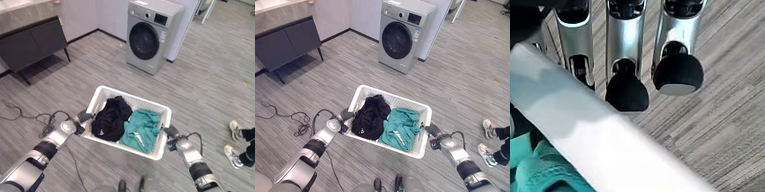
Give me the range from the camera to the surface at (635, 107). 12.9 centimeters
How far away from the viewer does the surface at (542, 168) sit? 11.7 centimeters
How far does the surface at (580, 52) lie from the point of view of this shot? 13.7 centimeters
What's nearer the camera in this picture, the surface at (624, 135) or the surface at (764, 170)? The surface at (624, 135)
